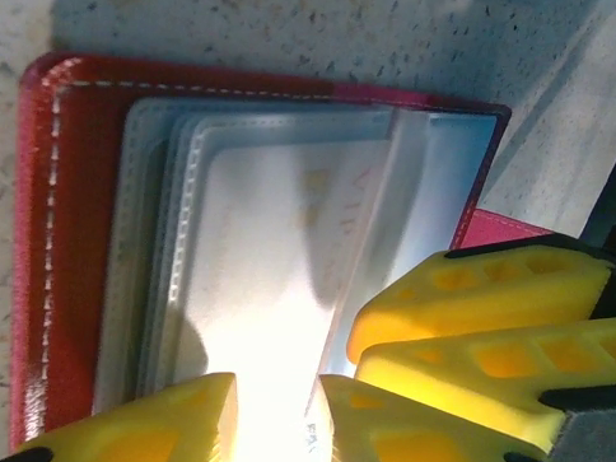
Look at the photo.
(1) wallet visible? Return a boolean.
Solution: True
